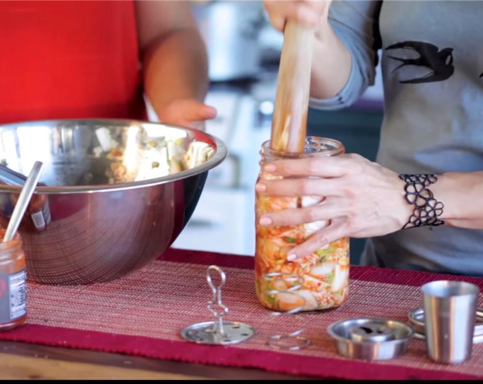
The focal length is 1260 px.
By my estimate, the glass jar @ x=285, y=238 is 1.3 metres from the camera.
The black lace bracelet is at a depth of 1.3 metres.
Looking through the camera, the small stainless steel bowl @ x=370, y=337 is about 1.2 metres away.
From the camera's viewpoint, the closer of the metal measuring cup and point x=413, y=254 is the metal measuring cup.
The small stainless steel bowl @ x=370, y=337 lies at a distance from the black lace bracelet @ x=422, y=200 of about 0.2 metres.
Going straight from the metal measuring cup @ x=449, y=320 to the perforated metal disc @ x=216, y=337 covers 0.2 metres.
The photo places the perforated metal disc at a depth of 1.2 metres.
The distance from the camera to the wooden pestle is 1.3 metres.
